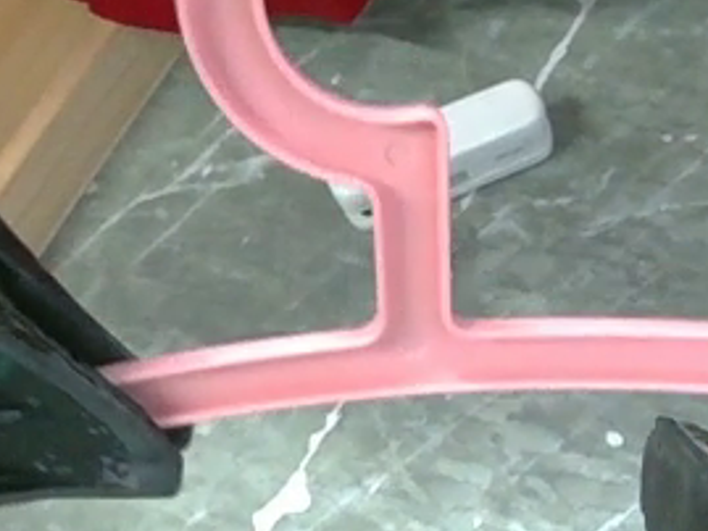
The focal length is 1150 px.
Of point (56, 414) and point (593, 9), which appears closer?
point (56, 414)

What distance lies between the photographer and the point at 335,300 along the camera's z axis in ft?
1.814

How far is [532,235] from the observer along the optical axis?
53.6 centimetres

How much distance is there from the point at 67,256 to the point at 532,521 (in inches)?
11.23

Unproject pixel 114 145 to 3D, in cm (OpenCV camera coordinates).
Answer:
(-13.2, -6.5, 62.8)

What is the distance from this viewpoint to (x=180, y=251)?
590 millimetres

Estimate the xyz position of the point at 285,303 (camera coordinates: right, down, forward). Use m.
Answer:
(-0.034, 0.019, 0.561)

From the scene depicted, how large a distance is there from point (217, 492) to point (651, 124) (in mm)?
268

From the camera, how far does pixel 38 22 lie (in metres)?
0.674

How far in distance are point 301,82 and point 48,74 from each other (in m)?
0.480

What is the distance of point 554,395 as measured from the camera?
1.649ft

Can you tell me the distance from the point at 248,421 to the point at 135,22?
0.728 feet

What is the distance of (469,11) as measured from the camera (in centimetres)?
59.6

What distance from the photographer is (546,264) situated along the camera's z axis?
1.733ft

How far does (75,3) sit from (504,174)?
0.283 m

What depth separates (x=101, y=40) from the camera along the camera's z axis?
0.604 meters

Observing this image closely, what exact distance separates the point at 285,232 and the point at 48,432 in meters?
0.339

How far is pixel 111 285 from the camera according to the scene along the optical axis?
23.40 inches

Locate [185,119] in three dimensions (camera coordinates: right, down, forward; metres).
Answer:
(-0.092, -0.079, 0.622)

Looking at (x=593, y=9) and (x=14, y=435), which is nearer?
(x=14, y=435)
